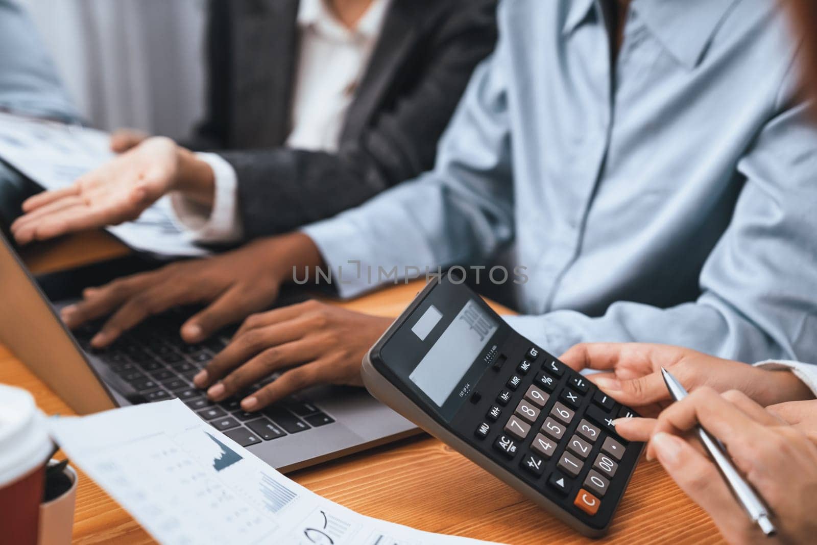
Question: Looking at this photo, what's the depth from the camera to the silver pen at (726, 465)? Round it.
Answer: 53 centimeters

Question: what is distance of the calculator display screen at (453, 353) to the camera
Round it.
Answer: 61 centimeters

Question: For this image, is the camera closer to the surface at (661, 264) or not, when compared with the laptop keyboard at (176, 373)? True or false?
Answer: false

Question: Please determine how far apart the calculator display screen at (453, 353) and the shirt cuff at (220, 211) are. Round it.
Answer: 40 centimeters

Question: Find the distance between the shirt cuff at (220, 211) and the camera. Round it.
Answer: 93 centimeters

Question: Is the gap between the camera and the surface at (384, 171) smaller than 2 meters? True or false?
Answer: true

